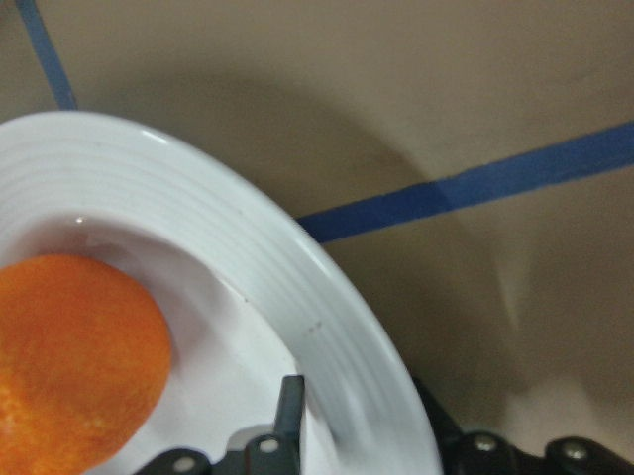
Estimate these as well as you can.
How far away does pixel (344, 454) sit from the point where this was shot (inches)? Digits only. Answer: 5
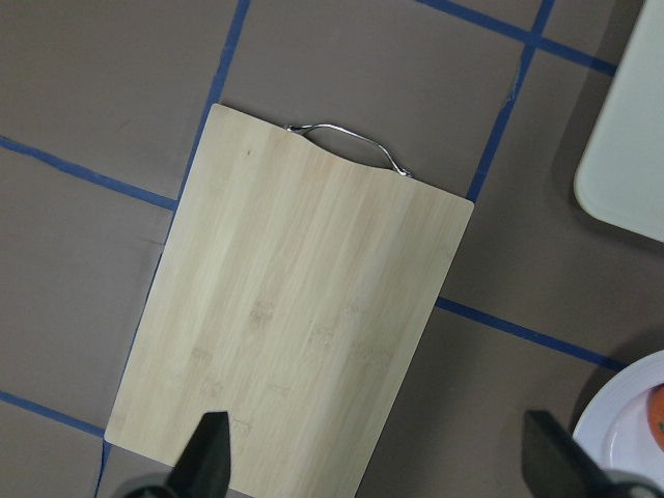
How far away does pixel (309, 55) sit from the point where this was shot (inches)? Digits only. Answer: 16
